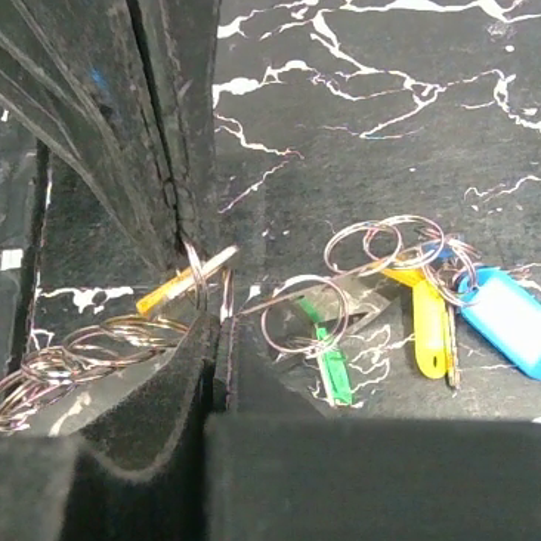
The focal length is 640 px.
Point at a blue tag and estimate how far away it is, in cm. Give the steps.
Position in the image: (515, 320)
Endpoints: (495, 347), (537, 301)
Span in pixels = sqrt((537 - 495)^2 + (347 - 301)^2) = 62 px
Physical span ≈ 2.2 cm
Distance from the camera = focal length * physical span / span in pixels = 640 * 2.2 / 62 = 22.7 cm
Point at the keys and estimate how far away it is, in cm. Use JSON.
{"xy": [424, 320], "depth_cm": 23.3}
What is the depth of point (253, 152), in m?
0.281
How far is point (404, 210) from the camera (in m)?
0.260
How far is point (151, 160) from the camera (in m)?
0.113
